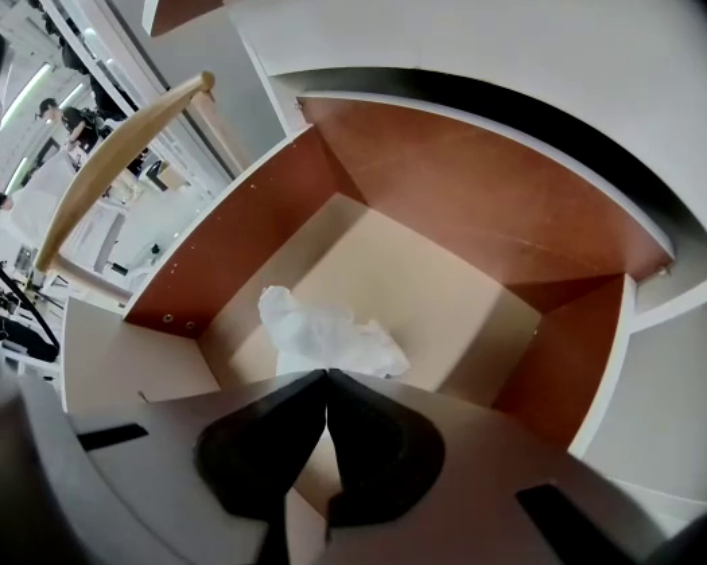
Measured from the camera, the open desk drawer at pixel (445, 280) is 19.2 centimeters away.
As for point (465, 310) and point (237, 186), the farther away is point (465, 310).
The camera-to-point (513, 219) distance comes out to 11.9 centimeters.
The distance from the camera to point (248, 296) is 22.1 centimeters.
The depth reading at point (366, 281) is 20.5 centimeters.
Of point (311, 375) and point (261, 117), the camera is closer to point (311, 375).
